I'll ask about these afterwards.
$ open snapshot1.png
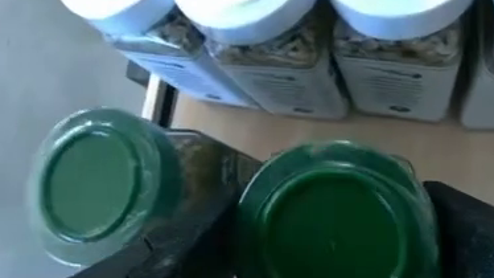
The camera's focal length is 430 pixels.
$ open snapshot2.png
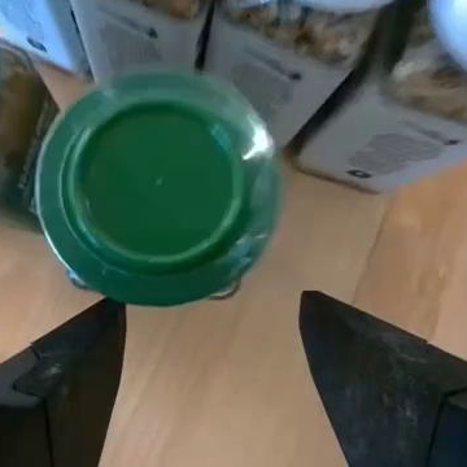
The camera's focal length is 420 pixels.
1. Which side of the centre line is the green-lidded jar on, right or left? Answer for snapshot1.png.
Right.
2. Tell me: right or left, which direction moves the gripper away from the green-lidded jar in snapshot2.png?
Right.
